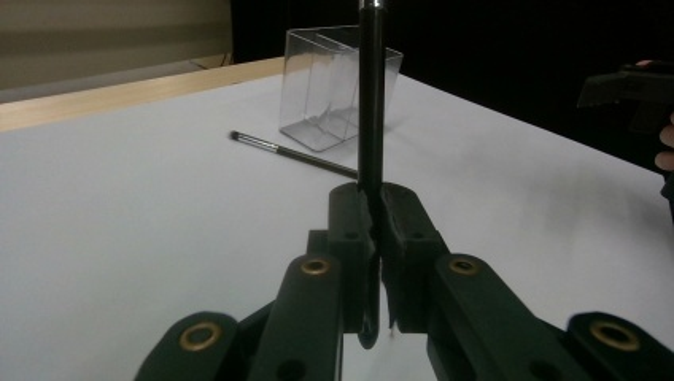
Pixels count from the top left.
[INFO] the pen at (369, 102) depth (cm): 8.1
[INFO] the point at (62, 24) depth (cm): 114.9
[INFO] the point at (56, 124) depth (cm): 29.7
[INFO] the point at (231, 99) depth (cm): 40.1
[INFO] the point at (13, 262) depth (cm): 18.9
[INFO] the point at (593, 191) depth (cm): 39.1
[INFO] the point at (210, 183) distance from viewpoint (cm): 27.4
